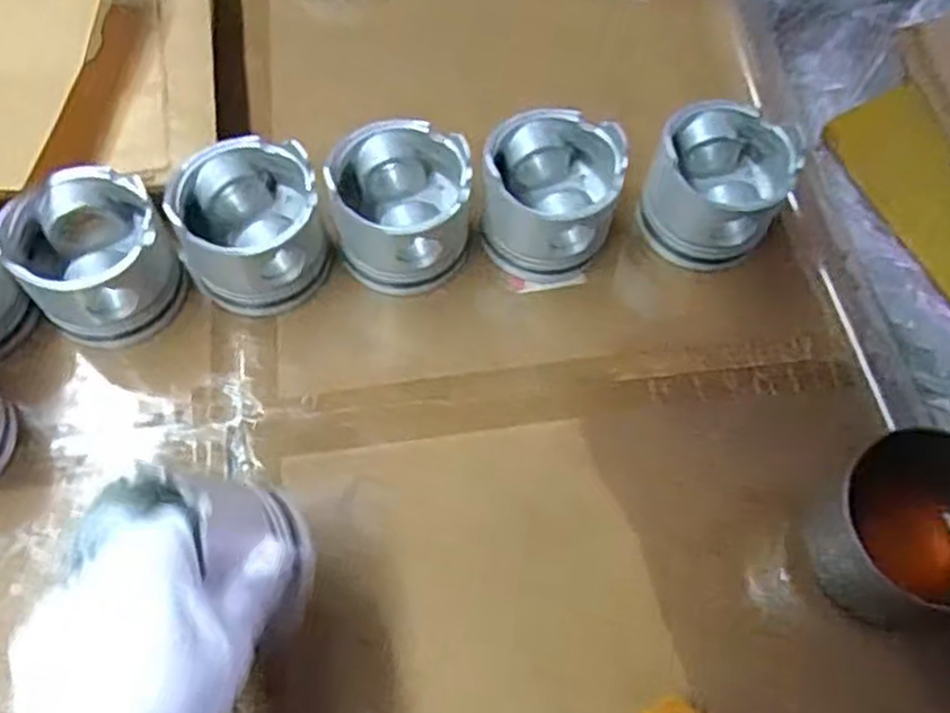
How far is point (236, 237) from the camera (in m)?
0.512
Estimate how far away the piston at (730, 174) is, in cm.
58.5
